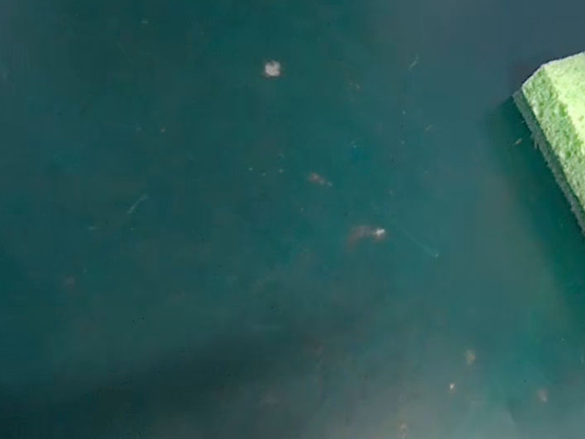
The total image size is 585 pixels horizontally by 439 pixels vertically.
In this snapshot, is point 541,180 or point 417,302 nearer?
point 417,302

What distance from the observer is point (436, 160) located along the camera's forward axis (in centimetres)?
19.7

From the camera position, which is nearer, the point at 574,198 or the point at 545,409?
the point at 545,409

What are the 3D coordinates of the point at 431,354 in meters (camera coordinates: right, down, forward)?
(0.046, 0.040, 0.174)

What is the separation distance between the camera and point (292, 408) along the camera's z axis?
6.23 inches

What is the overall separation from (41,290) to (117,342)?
0.022 metres

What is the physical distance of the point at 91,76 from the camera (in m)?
0.171

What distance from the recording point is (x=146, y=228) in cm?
16.2

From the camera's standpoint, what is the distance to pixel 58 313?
151 mm

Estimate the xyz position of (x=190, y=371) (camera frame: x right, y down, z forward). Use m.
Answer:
(-0.025, 0.037, 0.155)

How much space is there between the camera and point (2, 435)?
141mm

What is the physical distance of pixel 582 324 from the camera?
19.4 centimetres

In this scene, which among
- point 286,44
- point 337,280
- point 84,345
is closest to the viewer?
point 84,345

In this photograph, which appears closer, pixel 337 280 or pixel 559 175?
pixel 337 280

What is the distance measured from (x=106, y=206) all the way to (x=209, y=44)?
59mm

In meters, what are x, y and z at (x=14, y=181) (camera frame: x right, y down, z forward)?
(-0.069, -0.009, 0.157)

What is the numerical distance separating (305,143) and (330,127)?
0.011 meters

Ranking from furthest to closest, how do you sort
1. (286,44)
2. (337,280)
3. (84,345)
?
(286,44) > (337,280) > (84,345)

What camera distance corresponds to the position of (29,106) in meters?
0.164

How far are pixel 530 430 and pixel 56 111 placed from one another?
6.73 inches

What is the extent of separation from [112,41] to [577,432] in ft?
0.631

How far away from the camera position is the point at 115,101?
0.171m

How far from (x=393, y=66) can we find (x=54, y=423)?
0.483ft
